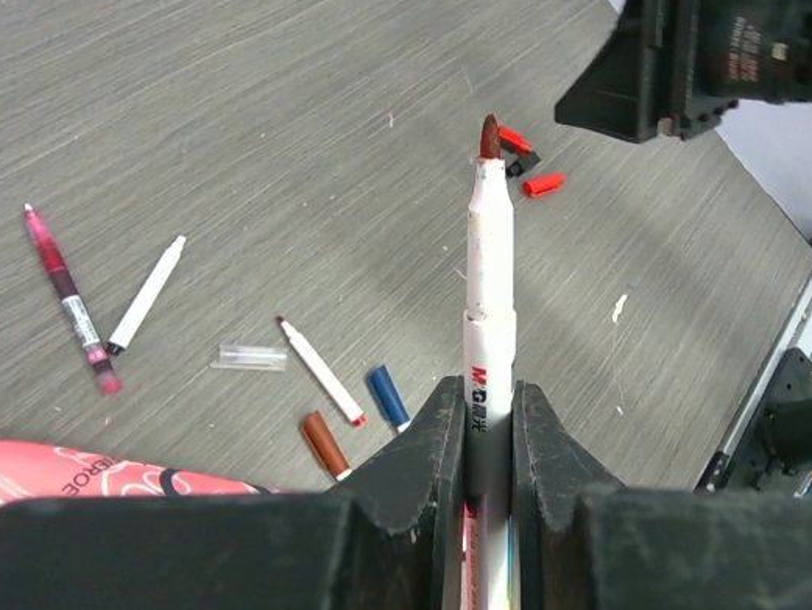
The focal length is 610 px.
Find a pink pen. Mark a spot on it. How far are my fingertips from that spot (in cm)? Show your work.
Where the fingertips would meet: at (483, 392), depth: about 14.9 cm
Pink pen: at (53, 264), depth: about 34.3 cm
Ahead = object depth - fingertip depth = 34.3 - 14.9 = 19.4 cm
Right of the fingertips: about -24.7 cm
Down from the fingertips: about -5.0 cm
Distance = sqrt(ahead^2 + right^2 + down^2) = sqrt(19.4^2 + (-24.7)^2 + (-5.0)^2) = 31.8 cm
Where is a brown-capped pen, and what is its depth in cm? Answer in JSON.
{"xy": [314, 428], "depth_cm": 38.0}
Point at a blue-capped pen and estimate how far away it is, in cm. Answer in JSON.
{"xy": [379, 381], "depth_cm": 40.9}
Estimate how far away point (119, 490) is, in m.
0.31
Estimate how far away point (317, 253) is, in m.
0.42
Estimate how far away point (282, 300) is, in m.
0.40
